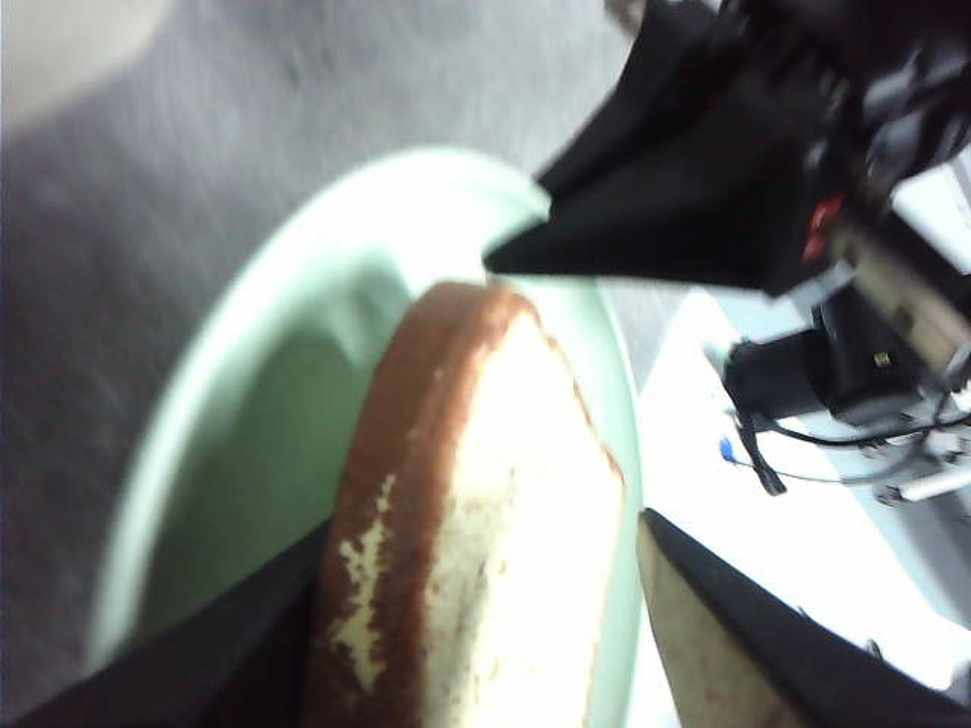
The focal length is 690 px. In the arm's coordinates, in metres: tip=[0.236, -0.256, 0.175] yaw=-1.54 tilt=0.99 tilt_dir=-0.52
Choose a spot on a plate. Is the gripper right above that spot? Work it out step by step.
Plate: pixel (234, 473)
Spot straight below the gripper: (502, 530)
Error right in the picture ≈ -0.041 m
Error up in the picture ≈ 0.009 m
Picture right, in the arm's axes = (cos(yaw), sin(yaw)) = (cos(-1.54), sin(-1.54)) = (0.031, -1.000)
Picture up, in the arm's axes = (-sin(yaw), cos(yaw)) = (1.000, 0.031)
Move = error right × picture right + error up × picture up = -0.041 × (0.031, -1.000) + 0.009 × (1.000, 0.031) = (0.008, 0.041) m
Goal = tip + move = (0.236, -0.256) + (0.008, 0.041) = (0.244, -0.215) m
Distance to move = √(0.008² + 0.041²) = 0.042 m
Lined up (within 0.02 m)? 0.042 ≥ 0.02, so no
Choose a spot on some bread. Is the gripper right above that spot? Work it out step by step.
Bread: pixel (466, 567)
Spot straight below the gripper: (502, 530)
Error right in the picture ≈ -0.020 m
Error up in the picture ≈ -0.010 m
Picture right, in the arm's axes = (cos(yaw), sin(yaw)) = (cos(-1.54), sin(-1.54)) = (0.031, -1.000)
Picture up, in the arm's axes = (-sin(yaw), cos(yaw)) = (1.000, 0.031)
Move = error right × picture right + error up × picture up = -0.020 × (0.031, -1.000) + (-0.010) × (1.000, 0.031) = (-0.011, 0.020) m
Goal = tip + move = (0.236, -0.256) + (-0.011, 0.020) = (0.225, -0.236) m
Distance to move = √((-0.011)² + 0.020²) = 0.023 m
Lined up (within 0.02 m)? 0.023 ≥ 0.02, so no
